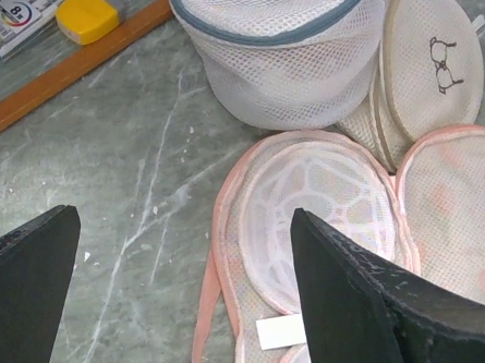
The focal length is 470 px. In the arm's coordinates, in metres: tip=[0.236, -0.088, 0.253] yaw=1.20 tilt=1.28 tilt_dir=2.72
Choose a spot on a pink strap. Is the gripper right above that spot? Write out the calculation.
Pink strap: at (209, 295)
Spot straight below the gripper: (141, 298)
Error right in the image ~ 0.055 m
Error up in the image ~ 0.004 m
Image right, in the arm's axes = (cos(yaw), sin(yaw)) = (cos(1.20), sin(1.20)) = (0.362, 0.932)
Image up, in the arm's axes = (-sin(yaw), cos(yaw)) = (-0.932, 0.362)
Move = error right * image right + error up * image up = 0.055 * (0.362, 0.932) + 0.004 * (-0.932, 0.362) = (0.016, 0.053) m
Target = tip + move = (0.236, -0.088) + (0.016, 0.053) = (0.252, -0.035) m
Length of the move = sqrt(0.016**2 + 0.053**2) = 0.055 m
Lined up (within 0.02 m)? 0.055 >= 0.02, so no
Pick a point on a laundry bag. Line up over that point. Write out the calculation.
Laundry bag: at (277, 3)
Spot straight below the gripper: (141, 298)
Error right in the image ~ 0.084 m
Error up in the image ~ 0.208 m
Image right, in the arm's axes = (cos(yaw), sin(yaw)) = (cos(1.20), sin(1.20)) = (0.362, 0.932)
Image up, in the arm's axes = (-sin(yaw), cos(yaw)) = (-0.932, 0.362)
Move = error right * image right + error up * image up = 0.084 * (0.362, 0.932) + 0.208 * (-0.932, 0.362) = (-0.163, 0.154) m
Target = tip + move = (0.236, -0.088) + (-0.163, 0.154) = (0.073, 0.066) m
Length of the move = sqrt((-0.163)**2 + 0.154**2) = 0.224 m
Lined up before the move (within 0.02 m)? 0.224 >= 0.02, so no
